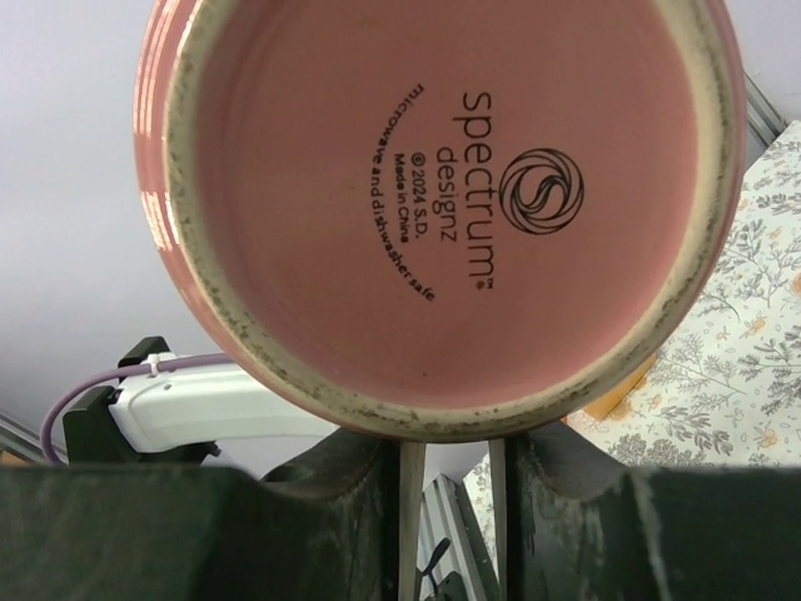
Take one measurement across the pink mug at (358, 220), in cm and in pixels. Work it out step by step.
Physical size ≈ 8.8 cm
Opposite edges: (148, 220), (730, 220)
Size in pixels = 730 - 148 = 582 px
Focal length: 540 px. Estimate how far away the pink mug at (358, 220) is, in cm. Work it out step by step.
Depth = focal length · physical size / size in pixels = 540 · 8.8 / 582 = 8.2 cm
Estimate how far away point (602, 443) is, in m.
0.620
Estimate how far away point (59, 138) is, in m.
0.659
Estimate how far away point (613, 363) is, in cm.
8.7
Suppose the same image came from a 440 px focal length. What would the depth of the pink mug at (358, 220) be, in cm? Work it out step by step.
Depth = focal length · physical size / size in pixels = 440 · 8.8 / 582 = 6.7 cm
